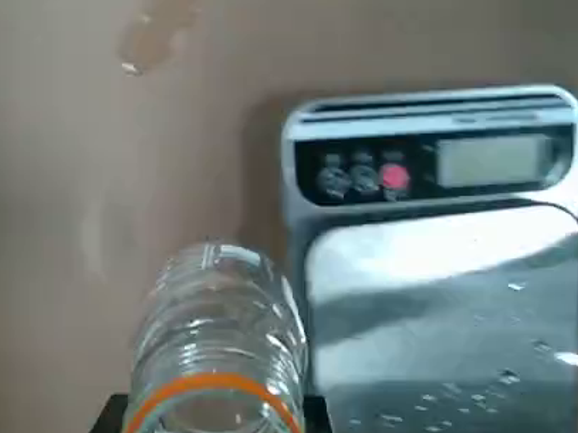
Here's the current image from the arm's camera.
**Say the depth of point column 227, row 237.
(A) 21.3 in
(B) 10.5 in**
B

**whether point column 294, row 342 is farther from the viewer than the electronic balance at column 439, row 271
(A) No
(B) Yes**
A

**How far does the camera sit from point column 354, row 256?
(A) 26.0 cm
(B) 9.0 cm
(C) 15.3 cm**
A

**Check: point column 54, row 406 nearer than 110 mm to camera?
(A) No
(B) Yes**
A

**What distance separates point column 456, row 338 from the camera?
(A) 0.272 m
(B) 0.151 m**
A

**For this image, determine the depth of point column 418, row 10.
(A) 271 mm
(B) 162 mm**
A

